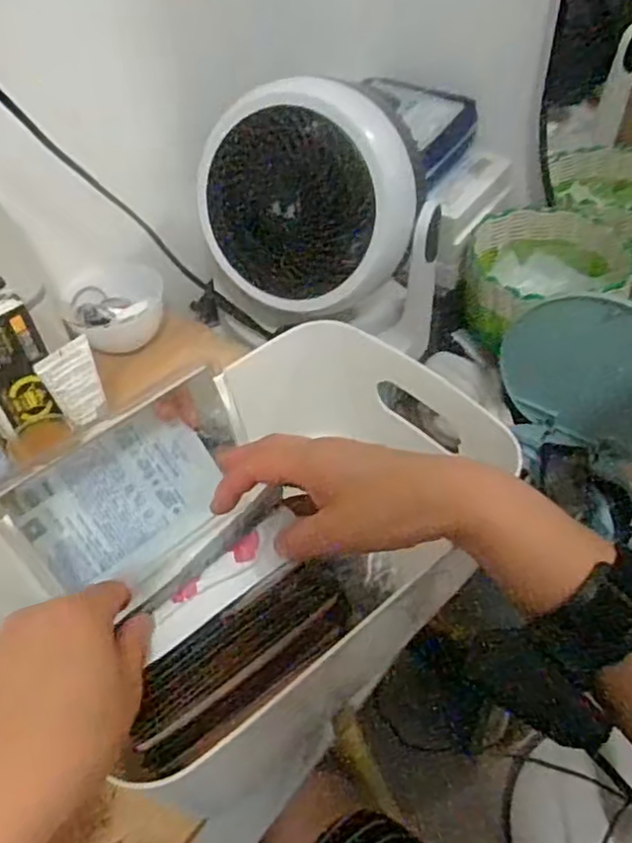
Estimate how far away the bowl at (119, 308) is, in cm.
67.0
